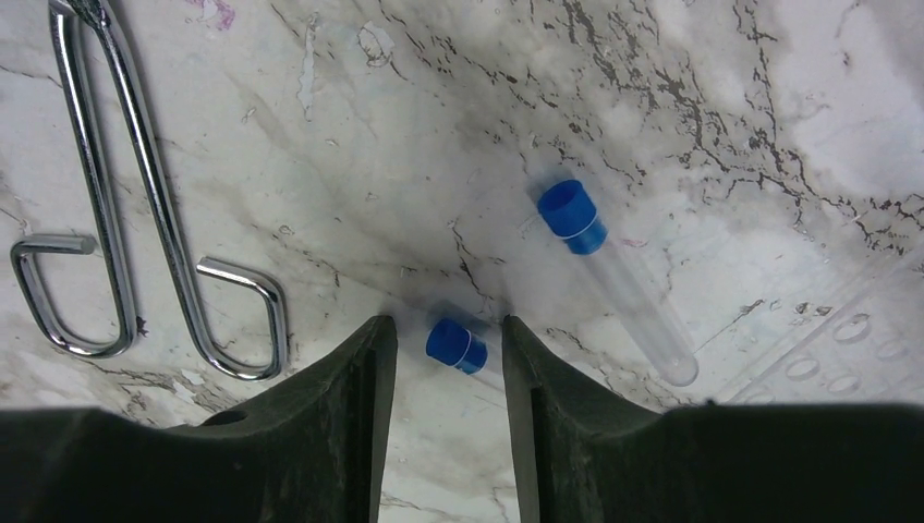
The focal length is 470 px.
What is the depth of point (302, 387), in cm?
8.8
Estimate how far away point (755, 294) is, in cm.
14.3
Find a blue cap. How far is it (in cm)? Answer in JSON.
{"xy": [566, 206], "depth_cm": 11.6}
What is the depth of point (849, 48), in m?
0.102
